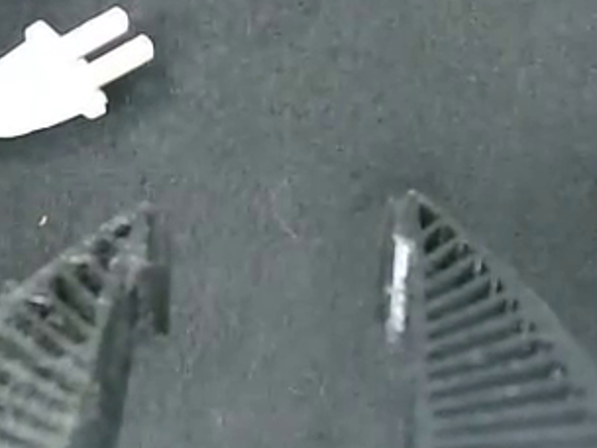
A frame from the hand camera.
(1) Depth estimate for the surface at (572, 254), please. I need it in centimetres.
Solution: About 19.7cm
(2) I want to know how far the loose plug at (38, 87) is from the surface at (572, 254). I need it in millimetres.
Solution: About 117mm
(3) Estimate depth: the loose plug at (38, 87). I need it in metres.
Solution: About 0.169m
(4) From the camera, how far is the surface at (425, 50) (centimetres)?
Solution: About 19.3cm
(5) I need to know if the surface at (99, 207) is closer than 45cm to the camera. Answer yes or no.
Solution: Yes
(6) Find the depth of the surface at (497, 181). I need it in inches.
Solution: About 7.7in
